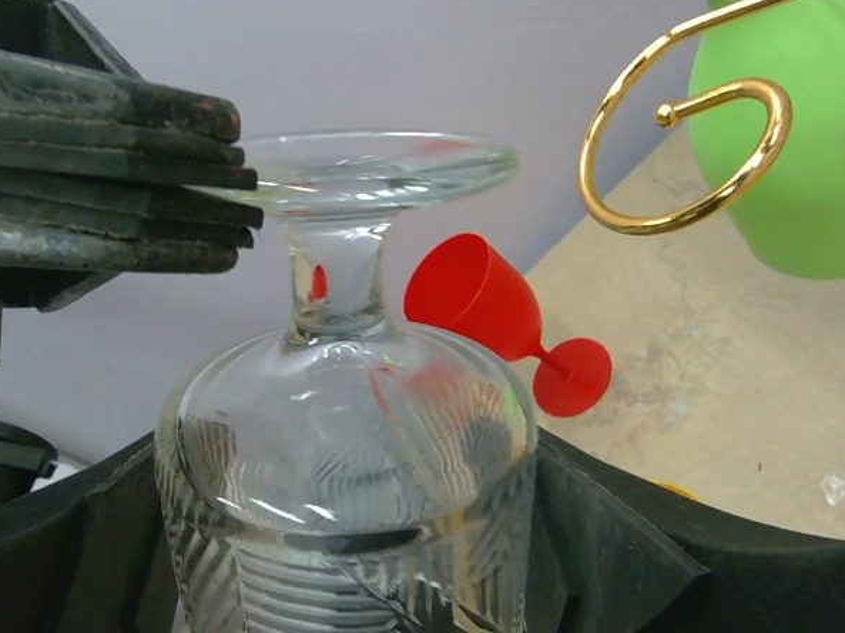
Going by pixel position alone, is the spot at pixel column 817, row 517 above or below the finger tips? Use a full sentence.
In the picture, the spot at pixel column 817, row 517 is below the finger tips.

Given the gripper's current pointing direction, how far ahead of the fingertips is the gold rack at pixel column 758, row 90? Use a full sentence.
In the gripper's forward direction, the gap from the tips to the gold rack at pixel column 758, row 90 measures 2.9 centimetres.

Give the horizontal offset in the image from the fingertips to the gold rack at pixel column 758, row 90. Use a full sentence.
The left/right displacement of the gold rack at pixel column 758, row 90 relative to the tool tip is 8.1 centimetres right.

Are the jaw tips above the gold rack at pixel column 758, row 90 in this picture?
No.

